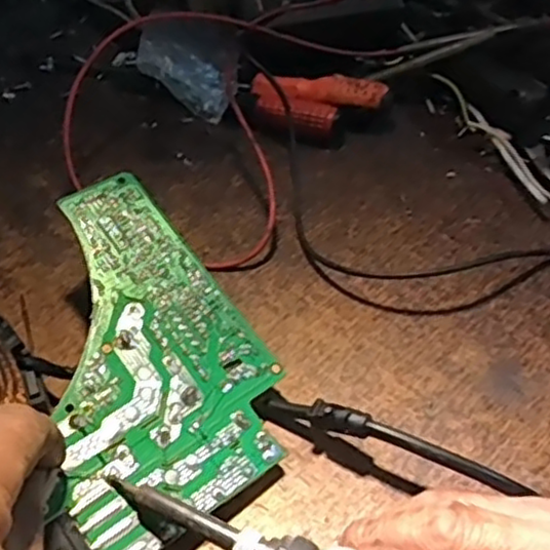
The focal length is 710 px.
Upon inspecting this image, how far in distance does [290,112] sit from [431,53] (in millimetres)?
112

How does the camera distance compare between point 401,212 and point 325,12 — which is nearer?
point 401,212

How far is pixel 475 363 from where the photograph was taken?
14.32 inches

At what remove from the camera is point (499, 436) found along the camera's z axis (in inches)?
13.23

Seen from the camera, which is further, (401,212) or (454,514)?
(401,212)

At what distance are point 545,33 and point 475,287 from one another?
204 millimetres

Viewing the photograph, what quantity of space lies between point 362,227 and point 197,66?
146 mm

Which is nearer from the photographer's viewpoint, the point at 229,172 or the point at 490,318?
the point at 490,318

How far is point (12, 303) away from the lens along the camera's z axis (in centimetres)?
37.6

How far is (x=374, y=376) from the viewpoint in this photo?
35.5 centimetres

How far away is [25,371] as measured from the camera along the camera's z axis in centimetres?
32.9

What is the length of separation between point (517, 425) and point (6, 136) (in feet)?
1.186

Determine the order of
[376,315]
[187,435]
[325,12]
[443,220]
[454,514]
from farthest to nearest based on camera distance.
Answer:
[325,12], [443,220], [376,315], [187,435], [454,514]

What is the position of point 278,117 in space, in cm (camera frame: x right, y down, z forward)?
(0.2, -10.3, 46.5)

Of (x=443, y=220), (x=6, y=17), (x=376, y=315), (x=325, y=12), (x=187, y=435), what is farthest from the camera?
(x=6, y=17)

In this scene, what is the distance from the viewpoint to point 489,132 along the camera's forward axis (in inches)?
18.44

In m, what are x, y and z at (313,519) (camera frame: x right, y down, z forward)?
(0.016, 0.102, 0.306)

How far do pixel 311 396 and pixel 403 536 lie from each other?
4.06 inches

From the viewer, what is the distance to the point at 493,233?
426 millimetres

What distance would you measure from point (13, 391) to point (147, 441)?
0.072 metres

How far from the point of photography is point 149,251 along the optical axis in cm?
34.6

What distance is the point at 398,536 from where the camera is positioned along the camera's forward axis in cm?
25.3

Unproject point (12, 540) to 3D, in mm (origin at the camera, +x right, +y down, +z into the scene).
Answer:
(-85, 86, 231)
